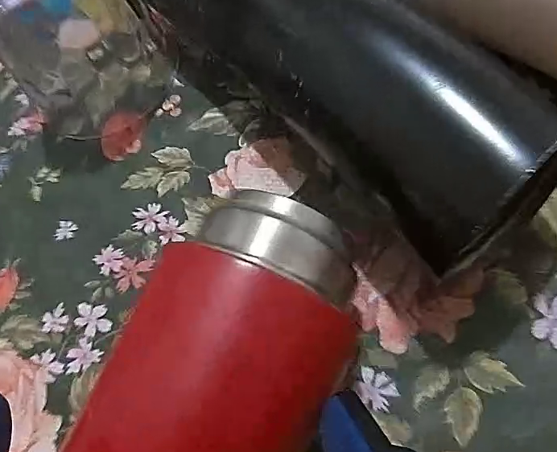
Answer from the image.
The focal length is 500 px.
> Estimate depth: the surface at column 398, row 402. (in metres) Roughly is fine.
In this image, the depth of the surface at column 398, row 402 is roughly 0.15 metres.
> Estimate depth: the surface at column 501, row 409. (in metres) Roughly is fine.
In this image, the depth of the surface at column 501, row 409 is roughly 0.14 metres.
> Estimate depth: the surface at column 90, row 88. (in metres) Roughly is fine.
In this image, the depth of the surface at column 90, row 88 is roughly 0.20 metres.
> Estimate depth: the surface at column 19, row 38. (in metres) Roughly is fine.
In this image, the depth of the surface at column 19, row 38 is roughly 0.17 metres.
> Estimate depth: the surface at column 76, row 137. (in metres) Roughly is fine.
In this image, the depth of the surface at column 76, row 137 is roughly 0.22 metres.
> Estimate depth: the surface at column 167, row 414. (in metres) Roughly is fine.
In this image, the depth of the surface at column 167, row 414 is roughly 0.10 metres.
